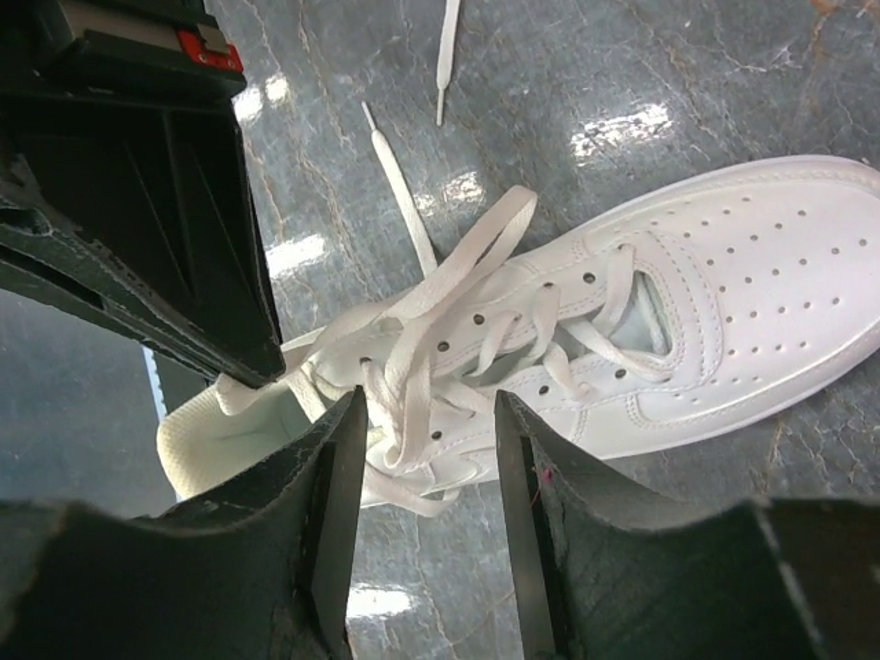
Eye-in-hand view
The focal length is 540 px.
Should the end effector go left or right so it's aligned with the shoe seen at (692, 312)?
Right
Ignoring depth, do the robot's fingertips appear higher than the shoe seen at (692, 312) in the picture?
No
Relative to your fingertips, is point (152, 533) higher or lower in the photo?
Lower
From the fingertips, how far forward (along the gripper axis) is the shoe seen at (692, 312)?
3.1 cm
